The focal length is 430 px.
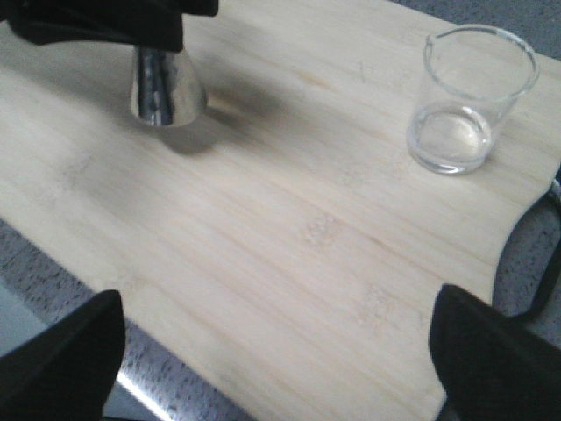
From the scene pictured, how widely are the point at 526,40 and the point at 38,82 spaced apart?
0.34 m

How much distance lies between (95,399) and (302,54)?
0.24 m

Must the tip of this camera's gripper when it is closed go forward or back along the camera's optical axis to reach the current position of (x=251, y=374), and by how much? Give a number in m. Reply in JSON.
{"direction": "forward", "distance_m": 0.066}

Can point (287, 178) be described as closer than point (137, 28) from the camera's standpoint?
No

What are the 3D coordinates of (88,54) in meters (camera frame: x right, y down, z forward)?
(-0.133, -0.099, 0.294)

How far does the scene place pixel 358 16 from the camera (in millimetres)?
305

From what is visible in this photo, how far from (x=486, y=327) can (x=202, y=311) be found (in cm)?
13.4

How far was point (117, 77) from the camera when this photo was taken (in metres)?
0.28

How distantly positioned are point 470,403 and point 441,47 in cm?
16.2

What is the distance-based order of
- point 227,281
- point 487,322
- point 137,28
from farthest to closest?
point 227,281 > point 137,28 > point 487,322

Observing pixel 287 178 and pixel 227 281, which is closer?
pixel 227 281

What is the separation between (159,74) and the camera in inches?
8.29

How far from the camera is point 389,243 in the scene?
213 millimetres

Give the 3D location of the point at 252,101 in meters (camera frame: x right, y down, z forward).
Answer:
(-0.020, -0.062, 0.267)

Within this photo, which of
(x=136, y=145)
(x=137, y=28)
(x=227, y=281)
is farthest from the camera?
(x=136, y=145)

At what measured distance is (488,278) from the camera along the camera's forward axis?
0.661 feet

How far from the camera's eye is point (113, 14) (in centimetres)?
17.5

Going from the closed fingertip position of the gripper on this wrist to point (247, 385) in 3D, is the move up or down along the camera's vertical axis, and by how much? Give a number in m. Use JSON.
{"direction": "down", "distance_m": 0.045}

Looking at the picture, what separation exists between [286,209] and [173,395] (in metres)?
0.10

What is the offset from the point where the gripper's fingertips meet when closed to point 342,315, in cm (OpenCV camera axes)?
(2.6, 2.0, 7.7)

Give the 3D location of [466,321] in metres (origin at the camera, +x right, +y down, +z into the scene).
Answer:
(0.043, 0.028, 0.102)

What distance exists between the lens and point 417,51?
0.28 m

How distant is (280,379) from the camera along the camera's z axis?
18.1 cm

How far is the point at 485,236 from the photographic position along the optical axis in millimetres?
213

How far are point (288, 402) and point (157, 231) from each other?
0.342 feet

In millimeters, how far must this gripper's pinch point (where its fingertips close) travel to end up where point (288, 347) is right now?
78

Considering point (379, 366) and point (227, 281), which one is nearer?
point (379, 366)
